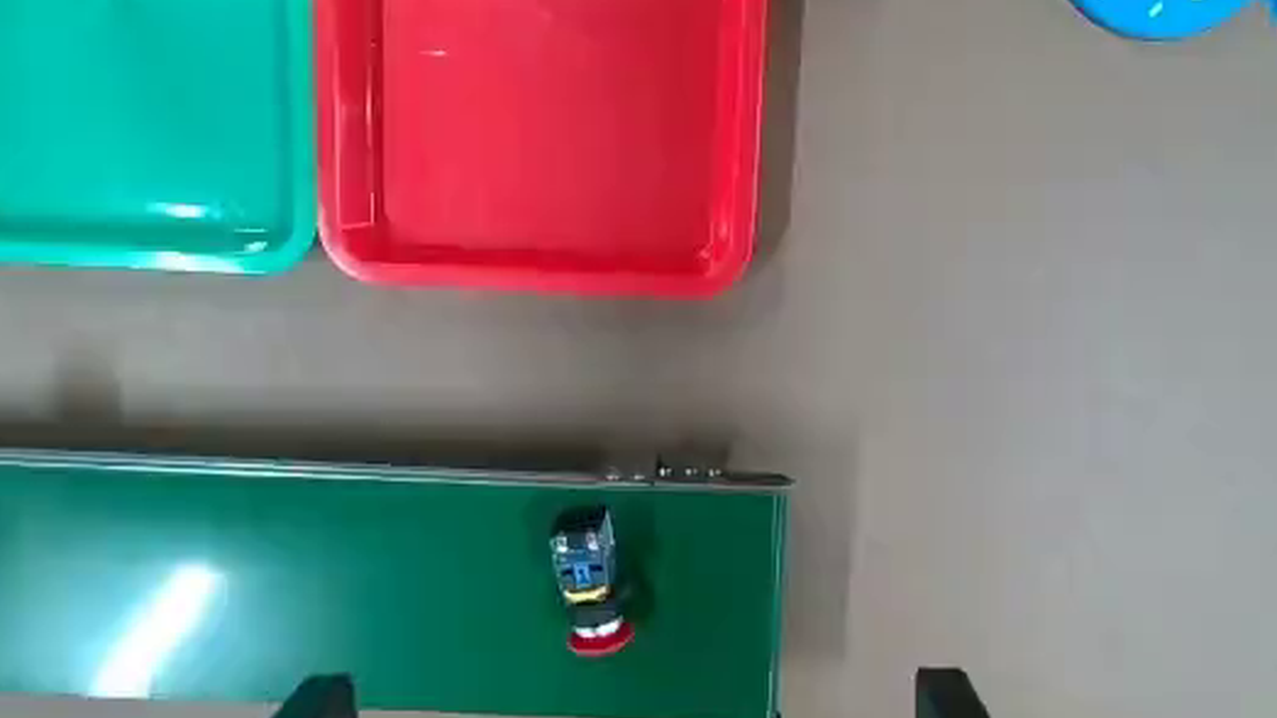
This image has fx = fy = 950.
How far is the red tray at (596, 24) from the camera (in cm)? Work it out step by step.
True span: about 26.0 cm
Edge pixels: (318, 24), (763, 24)
Span in the image = 763 - 318 = 445 px
Depth = focal length * true span / span in the image = 950 * 26.0 / 445 = 55.5 cm
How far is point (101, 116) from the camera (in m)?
0.590
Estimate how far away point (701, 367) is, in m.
0.612
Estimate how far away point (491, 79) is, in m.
0.580
